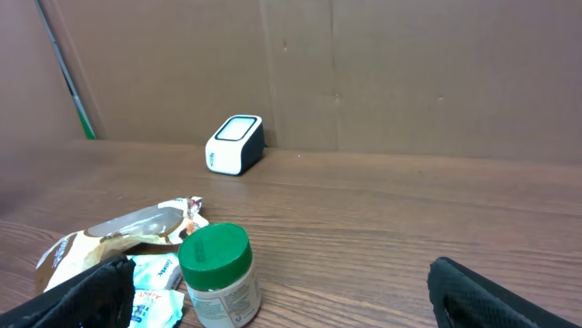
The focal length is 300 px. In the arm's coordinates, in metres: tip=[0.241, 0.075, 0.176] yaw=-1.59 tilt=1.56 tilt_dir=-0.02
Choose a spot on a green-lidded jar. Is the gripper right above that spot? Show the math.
Green-lidded jar: at (215, 253)
Spot straight below the gripper: below the image
Offset right in the image ~ -0.078 m
Offset up in the image ~ 0.132 m
Image right, in the arm's axes = (cos(yaw), sin(yaw)) = (cos(-1.59), sin(-1.59)) = (-0.019, -1.000)
Image up, in the arm's axes = (-sin(yaw), cos(yaw)) = (1.000, -0.019)
Move = offset right * image right + offset up * image up = -0.078 * (-0.019, -1.000) + 0.132 * (1.000, -0.019) = (0.133, 0.075) m
New position = tip + move = (0.241, 0.075) + (0.133, 0.075) = (0.374, 0.150) m
Length of the move = sqrt(0.133**2 + 0.075**2) = 0.153 m
Lined up (within 0.02 m)? 0.153 >= 0.02, so no
